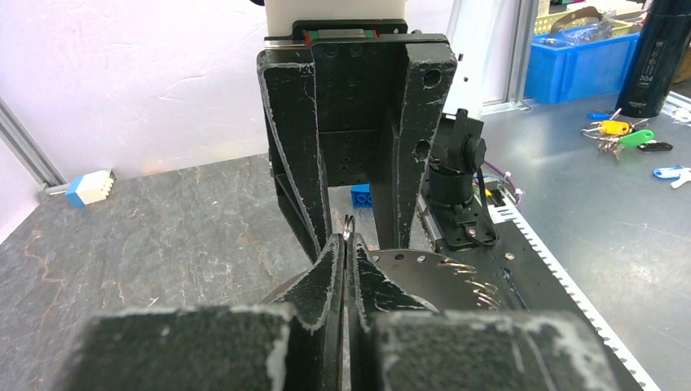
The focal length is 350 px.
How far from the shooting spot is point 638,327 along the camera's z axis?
34.6cm

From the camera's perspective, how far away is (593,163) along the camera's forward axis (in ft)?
1.843

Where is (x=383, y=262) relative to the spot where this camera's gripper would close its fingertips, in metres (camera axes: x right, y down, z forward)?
(0.017, 0.012, 0.015)

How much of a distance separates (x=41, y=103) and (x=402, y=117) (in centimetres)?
81.4

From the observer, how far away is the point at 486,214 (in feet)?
1.580

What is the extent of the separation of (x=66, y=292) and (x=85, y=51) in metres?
0.424

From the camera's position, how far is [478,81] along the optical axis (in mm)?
411

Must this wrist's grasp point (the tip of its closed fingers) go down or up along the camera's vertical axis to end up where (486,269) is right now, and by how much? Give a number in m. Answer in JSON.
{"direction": "down", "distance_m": 0.069}

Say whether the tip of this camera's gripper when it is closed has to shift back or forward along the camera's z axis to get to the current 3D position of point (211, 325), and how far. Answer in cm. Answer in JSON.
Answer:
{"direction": "back", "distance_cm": 11.6}

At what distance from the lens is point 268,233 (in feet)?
1.756

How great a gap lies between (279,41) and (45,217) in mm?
755

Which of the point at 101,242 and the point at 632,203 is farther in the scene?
the point at 101,242

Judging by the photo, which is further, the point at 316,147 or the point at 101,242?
the point at 101,242

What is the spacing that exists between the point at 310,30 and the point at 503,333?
13.9 centimetres

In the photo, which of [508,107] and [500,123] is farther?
[508,107]

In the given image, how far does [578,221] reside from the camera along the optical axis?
46.9cm

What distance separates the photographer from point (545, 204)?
0.504 metres

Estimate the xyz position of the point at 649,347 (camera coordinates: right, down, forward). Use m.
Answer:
(0.281, 0.142, 0.330)

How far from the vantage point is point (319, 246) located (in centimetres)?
17.0

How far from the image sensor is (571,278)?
40.0 centimetres

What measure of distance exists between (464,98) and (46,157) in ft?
2.735

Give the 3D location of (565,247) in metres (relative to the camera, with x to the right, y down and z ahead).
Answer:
(0.268, 0.063, 0.437)

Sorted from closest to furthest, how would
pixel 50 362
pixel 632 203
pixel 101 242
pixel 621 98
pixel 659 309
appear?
pixel 659 309
pixel 50 362
pixel 632 203
pixel 101 242
pixel 621 98

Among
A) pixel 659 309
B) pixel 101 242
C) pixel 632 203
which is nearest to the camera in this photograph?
pixel 659 309

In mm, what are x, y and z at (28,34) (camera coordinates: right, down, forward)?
(-552, -278, 600)

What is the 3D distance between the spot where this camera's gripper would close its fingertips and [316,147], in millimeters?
42

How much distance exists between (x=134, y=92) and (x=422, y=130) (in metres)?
0.710
